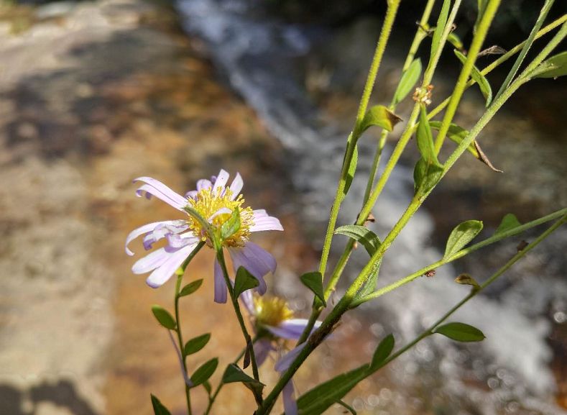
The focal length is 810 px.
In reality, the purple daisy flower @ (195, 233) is 3.0 cm wide.
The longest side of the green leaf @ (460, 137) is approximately 1.6 cm.
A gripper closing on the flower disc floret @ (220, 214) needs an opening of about 1.2 cm.
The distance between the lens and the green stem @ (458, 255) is 14.2 cm.
